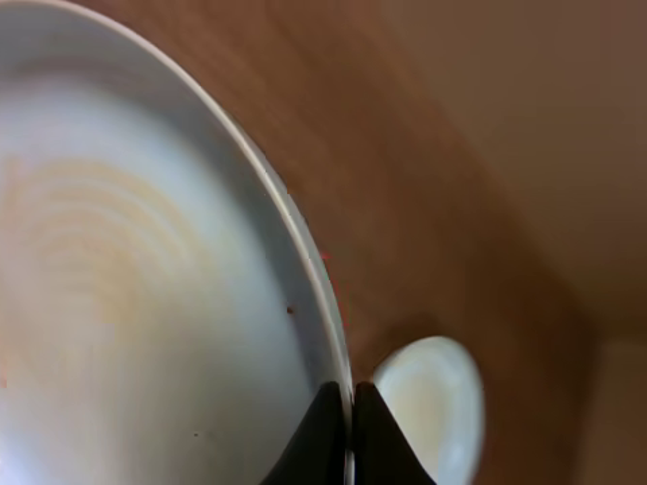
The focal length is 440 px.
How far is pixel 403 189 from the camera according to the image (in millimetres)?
422

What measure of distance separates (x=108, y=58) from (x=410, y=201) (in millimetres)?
350

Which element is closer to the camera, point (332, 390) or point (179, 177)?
point (332, 390)

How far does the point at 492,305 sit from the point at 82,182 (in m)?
0.503

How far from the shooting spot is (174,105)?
10.4cm

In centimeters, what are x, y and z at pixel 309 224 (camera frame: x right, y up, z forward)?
(-1.0, 1.4, 34.4)

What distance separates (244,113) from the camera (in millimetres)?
309

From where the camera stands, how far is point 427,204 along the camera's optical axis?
0.448 meters

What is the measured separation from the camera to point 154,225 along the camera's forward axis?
0.114 meters

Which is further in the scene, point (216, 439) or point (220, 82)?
point (220, 82)

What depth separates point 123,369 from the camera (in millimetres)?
124

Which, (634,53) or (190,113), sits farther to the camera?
(634,53)

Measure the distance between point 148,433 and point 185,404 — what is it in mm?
16

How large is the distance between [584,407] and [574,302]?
0.193 m

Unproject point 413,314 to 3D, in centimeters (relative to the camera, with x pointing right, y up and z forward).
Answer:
(8.9, -7.1, 42.7)

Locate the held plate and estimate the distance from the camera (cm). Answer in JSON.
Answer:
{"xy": [96, 270], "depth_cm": 12.3}

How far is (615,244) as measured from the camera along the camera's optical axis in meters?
0.526

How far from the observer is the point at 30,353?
0.136m
